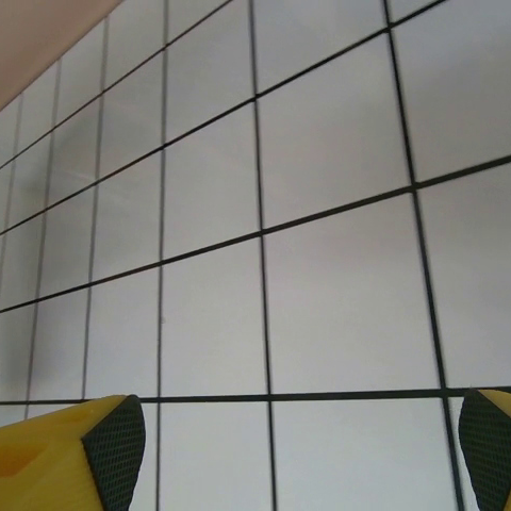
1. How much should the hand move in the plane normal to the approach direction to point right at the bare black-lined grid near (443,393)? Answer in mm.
The gripper should go 66 millimetres right and 65 millimetres down.
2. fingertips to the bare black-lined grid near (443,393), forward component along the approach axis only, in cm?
Something like 7.4 centimetres.
